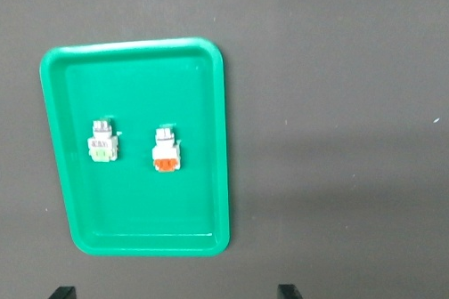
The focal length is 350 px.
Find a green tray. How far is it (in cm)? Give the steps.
Pixel: (131, 209)
Opposite edges: (130, 43), (139, 255)
Size in the image = √((139 - 130)² + (255 - 43)²) = 212 px
True size ≈ 33.0 cm
Depth = focal length × true size / size in the image = 350 × 33.0 / 212 = 54.5 cm
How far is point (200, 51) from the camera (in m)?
0.468
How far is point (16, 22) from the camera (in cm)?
50.3
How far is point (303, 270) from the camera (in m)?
0.581
